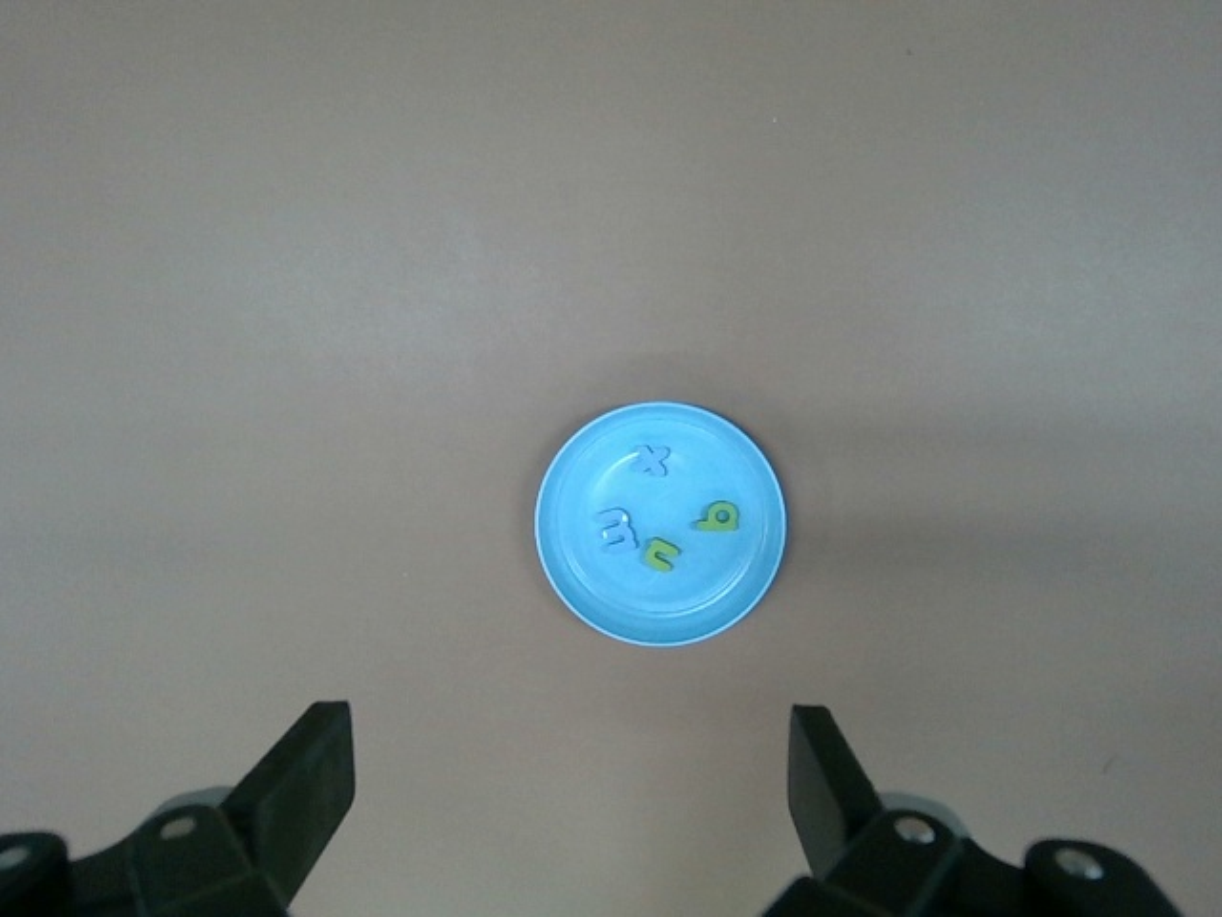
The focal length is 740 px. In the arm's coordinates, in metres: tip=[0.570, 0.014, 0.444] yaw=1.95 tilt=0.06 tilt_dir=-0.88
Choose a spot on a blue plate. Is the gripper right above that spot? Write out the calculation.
Blue plate: pixel (659, 514)
Spot straight below the gripper: (636, 484)
Error right in the image ≈ 0.019 m
Error up in the image ≈ -0.026 m
Image right, in the arm's axes = (cos(yaw), sin(yaw)) = (cos(1.95), sin(1.95)) = (-0.370, 0.929)
Image up, in the arm's axes = (-sin(yaw), cos(yaw)) = (-0.929, -0.370)
Move = error right × image right + error up × image up = 0.019 × (-0.370, 0.929) + (-0.026) × (-0.929, -0.370) = (0.017, 0.027) m
New position = tip + move = (0.570, 0.014) + (0.017, 0.027) = (0.587, 0.041) m
Distance to move = √(0.017² + 0.027²) = 0.032 m
Lined up (within 0.02 m)? 0.032 ≥ 0.02, so no
